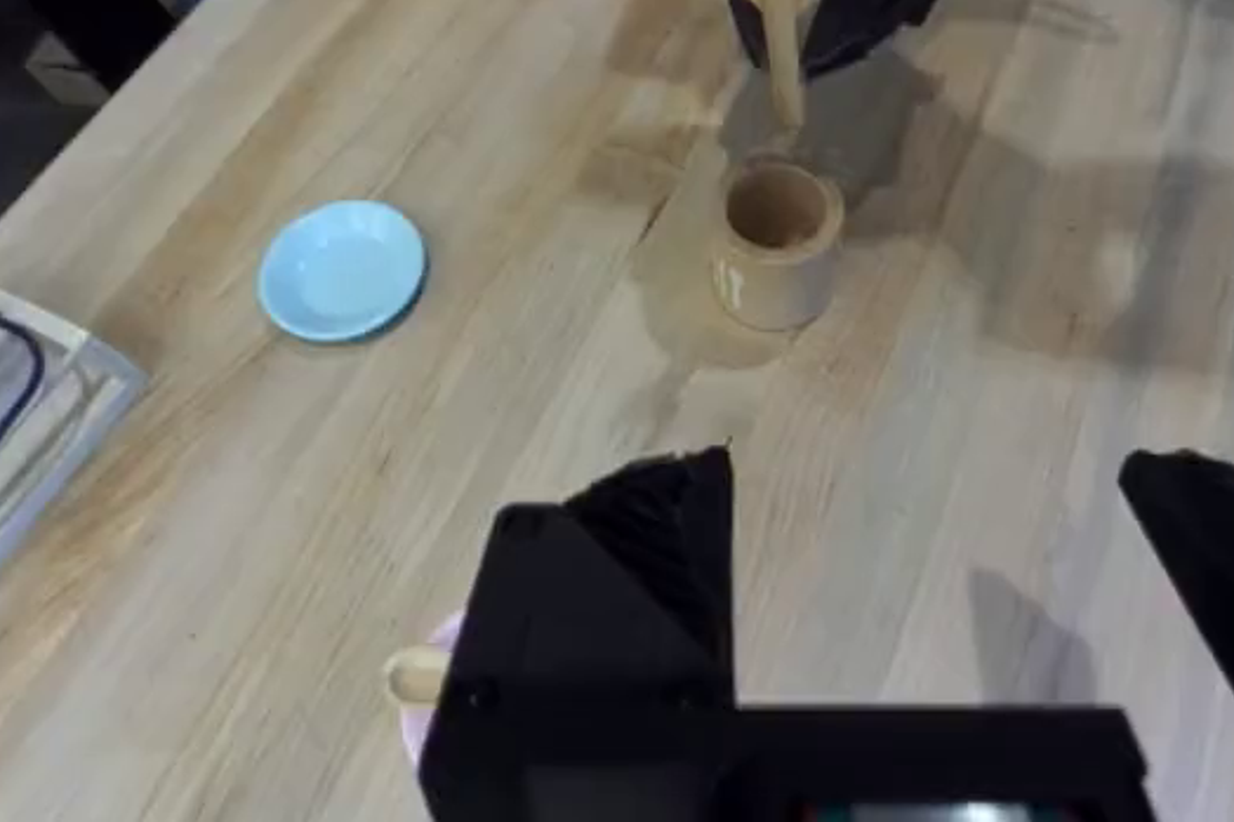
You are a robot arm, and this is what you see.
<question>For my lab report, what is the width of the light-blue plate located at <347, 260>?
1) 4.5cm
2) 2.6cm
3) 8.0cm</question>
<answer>3</answer>
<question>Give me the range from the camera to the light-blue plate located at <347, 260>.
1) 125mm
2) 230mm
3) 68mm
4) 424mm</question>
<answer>4</answer>
